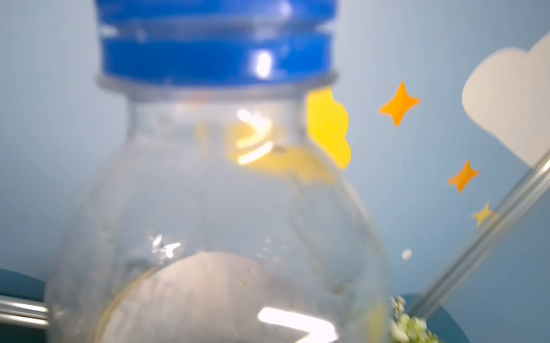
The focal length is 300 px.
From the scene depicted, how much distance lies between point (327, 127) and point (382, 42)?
0.132 m

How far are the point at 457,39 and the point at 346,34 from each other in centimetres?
19.3

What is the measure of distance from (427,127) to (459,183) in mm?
169

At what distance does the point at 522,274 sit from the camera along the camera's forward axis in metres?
0.742

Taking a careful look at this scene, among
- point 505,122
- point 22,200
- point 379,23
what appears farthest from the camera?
point 505,122

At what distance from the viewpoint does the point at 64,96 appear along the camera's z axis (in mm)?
360

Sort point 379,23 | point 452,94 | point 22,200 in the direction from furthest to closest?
point 452,94, point 379,23, point 22,200

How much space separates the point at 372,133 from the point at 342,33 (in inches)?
6.64

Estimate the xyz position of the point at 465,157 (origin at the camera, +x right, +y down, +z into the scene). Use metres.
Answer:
(0.356, -0.017, 0.678)

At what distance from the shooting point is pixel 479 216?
776mm

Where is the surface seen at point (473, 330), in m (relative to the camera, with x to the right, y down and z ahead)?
(0.446, 0.349, 0.760)

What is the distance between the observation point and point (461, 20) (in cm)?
55.2

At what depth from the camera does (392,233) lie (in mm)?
696

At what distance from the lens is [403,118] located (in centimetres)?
58.3

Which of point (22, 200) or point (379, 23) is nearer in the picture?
point (22, 200)

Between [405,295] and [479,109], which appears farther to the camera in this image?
[405,295]

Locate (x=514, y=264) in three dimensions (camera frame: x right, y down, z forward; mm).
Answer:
(510, 197, 759)

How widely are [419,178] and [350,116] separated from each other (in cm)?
21.5

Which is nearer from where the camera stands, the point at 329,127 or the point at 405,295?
the point at 329,127

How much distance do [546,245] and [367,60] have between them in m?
0.560

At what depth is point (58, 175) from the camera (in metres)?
0.388

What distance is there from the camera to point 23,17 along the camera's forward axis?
0.318 meters

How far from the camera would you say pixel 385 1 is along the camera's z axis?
0.491 m
